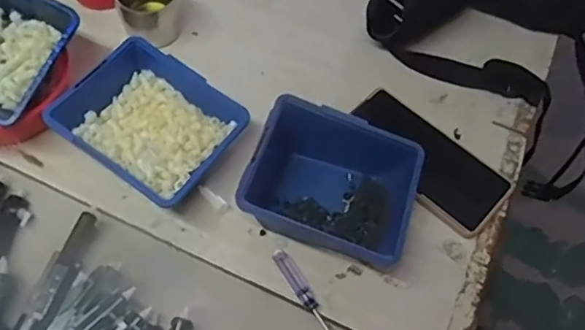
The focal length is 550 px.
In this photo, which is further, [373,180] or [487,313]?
[487,313]

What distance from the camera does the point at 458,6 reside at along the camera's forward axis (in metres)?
0.614

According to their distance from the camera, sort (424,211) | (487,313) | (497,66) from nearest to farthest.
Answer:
(424,211) < (497,66) < (487,313)

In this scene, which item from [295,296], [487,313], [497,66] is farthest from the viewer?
[487,313]

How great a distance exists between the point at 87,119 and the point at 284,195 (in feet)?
0.619

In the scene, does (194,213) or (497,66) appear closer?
(194,213)

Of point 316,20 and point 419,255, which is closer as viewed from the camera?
point 419,255

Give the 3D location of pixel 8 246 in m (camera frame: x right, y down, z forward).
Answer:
(-0.244, 0.070, 0.476)

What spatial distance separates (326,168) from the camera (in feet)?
1.725

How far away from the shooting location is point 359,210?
496mm

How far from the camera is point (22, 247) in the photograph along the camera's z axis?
47.4 cm

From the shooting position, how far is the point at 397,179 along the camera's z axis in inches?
19.85

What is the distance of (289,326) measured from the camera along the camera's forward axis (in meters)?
0.448

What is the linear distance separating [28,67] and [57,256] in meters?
0.179

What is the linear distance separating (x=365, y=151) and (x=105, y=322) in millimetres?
259

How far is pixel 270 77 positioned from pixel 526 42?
0.298 m

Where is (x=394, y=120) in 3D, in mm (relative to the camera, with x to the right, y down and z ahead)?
(103, -45, 563)

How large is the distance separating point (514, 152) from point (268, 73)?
0.263 metres

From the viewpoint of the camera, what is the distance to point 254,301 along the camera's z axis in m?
0.460

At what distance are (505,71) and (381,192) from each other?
203 mm

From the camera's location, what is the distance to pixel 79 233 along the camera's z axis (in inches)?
18.48

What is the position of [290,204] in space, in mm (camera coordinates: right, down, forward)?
(-2, 35, 503)

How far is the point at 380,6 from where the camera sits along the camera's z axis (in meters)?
0.582
